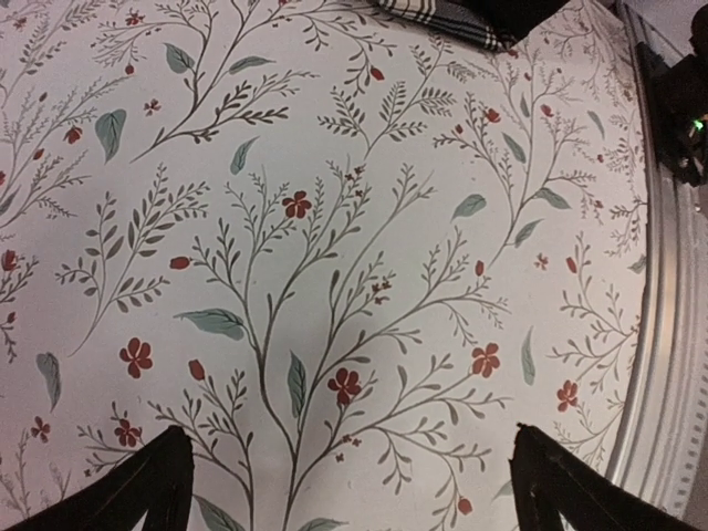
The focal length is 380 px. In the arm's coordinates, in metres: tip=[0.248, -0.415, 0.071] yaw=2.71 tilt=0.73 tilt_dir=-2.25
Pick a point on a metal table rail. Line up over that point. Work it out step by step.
Metal table rail: pixel (664, 332)
Spot straight below the gripper: (319, 416)
Gap right in the picture: about 0.256 m
Gap up in the picture: about 0.029 m
Picture right, in the arm's axes = (cos(yaw), sin(yaw)) = (cos(2.71), sin(2.71)) = (-0.908, 0.418)
Picture up, in the arm's axes = (-sin(yaw), cos(yaw)) = (-0.418, -0.908)
Move = gap right * picture right + gap up * picture up = 0.256 * (-0.908, 0.418) + 0.029 * (-0.418, -0.908) = (-0.245, 0.081) m
Target = tip + move = (0.248, -0.415) + (-0.245, 0.081) = (0.003, -0.334) m
Distance to move = sqrt((-0.245)^2 + 0.081^2) = 0.258 m
Already lined up (within 0.02 m)? 0.258 >= 0.02, so no
